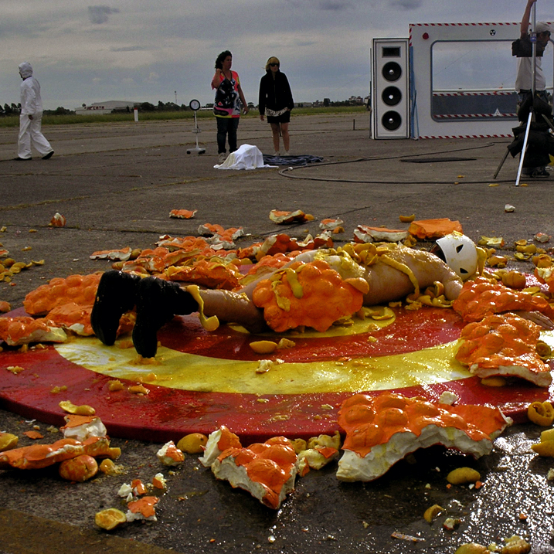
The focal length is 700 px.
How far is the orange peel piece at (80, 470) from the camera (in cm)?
176.7
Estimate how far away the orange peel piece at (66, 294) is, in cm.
319.9
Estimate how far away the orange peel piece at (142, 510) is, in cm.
159.5
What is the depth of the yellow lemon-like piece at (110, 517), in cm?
156.4
